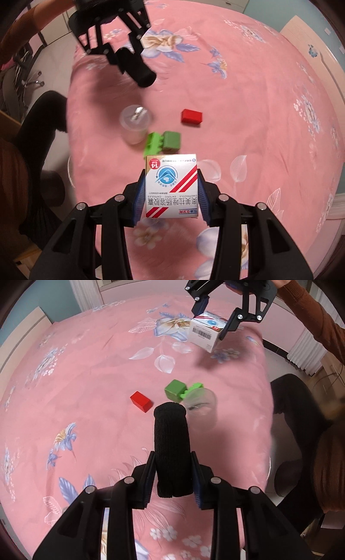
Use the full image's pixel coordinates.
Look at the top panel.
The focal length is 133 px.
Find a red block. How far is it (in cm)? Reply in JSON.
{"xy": [191, 116], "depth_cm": 24.7}
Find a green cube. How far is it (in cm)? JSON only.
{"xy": [171, 140], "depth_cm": 22.2}
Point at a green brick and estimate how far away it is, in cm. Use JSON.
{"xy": [152, 146], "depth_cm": 21.3}
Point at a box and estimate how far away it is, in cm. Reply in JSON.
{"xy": [171, 186], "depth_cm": 10.1}
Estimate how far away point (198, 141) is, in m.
0.252
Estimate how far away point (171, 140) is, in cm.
22.2
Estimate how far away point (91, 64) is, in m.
0.264
